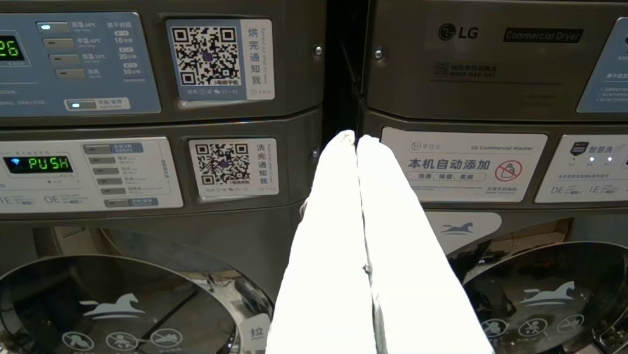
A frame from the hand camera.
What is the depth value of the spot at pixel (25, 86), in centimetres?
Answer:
~40.5 cm
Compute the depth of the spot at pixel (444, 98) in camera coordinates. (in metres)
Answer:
~0.444 m
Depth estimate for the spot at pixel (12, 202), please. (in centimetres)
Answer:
~49.9 cm
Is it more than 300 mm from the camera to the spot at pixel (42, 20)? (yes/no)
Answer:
yes
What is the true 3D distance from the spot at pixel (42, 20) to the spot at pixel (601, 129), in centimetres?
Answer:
~58.5 cm
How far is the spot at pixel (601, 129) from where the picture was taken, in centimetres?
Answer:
~47.0 cm
